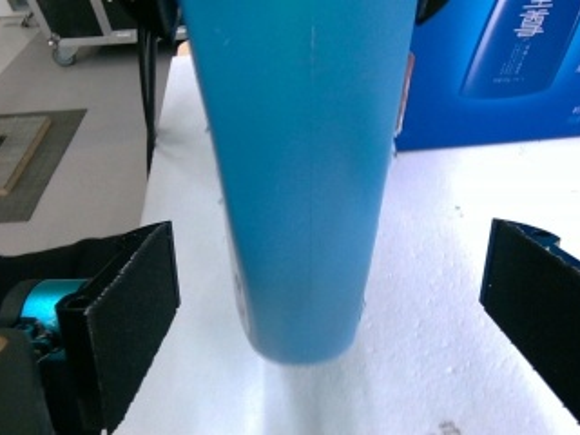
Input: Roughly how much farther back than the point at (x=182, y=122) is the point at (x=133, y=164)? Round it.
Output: The point at (x=133, y=164) sits 0.96 m further back.
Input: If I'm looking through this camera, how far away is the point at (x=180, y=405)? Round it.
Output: The camera is 0.19 m from the point at (x=180, y=405).
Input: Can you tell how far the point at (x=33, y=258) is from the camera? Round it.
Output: Roughly 0.35 m from the viewpoint.
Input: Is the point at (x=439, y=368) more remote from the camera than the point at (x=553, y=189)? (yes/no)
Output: no
